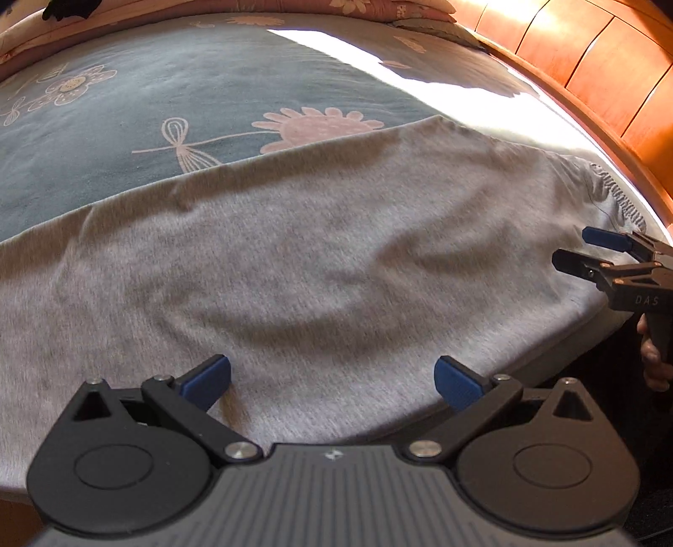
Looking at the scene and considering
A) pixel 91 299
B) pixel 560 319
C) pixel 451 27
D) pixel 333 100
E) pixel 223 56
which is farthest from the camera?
pixel 451 27

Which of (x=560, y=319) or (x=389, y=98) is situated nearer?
(x=560, y=319)

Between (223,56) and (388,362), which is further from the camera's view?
(223,56)

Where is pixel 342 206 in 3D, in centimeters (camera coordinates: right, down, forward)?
(0.7, -5.7, 22.5)

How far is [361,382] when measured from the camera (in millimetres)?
162

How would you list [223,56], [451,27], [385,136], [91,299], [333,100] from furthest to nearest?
1. [451,27]
2. [223,56]
3. [333,100]
4. [385,136]
5. [91,299]

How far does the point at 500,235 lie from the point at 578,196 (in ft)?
0.79

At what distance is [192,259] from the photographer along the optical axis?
17.7cm

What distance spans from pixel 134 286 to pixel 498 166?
14.25 inches

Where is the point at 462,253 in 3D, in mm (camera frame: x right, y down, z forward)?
(96, -23, 218)

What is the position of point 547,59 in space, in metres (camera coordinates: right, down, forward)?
(0.732, -0.765, 0.668)

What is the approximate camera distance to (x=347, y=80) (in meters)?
0.38

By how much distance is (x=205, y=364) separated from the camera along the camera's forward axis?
11.9 centimetres

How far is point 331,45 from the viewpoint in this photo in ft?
1.58

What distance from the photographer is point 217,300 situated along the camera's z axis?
16.9 cm

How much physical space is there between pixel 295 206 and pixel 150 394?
0.537ft

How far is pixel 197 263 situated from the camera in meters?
0.18

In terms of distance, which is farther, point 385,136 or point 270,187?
point 385,136

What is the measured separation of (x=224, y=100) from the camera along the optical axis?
0.30 meters

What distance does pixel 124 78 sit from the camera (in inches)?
12.47

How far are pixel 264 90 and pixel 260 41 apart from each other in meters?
0.26

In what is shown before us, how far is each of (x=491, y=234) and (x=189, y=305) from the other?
23.2 cm

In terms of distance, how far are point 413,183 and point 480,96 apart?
414mm
